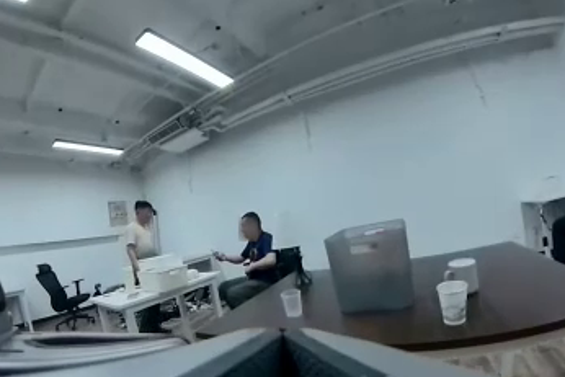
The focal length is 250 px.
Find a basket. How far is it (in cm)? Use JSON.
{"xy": [368, 266], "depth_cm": 67.0}
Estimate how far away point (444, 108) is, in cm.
274.0
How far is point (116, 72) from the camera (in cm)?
258.4
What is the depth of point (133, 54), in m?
2.621
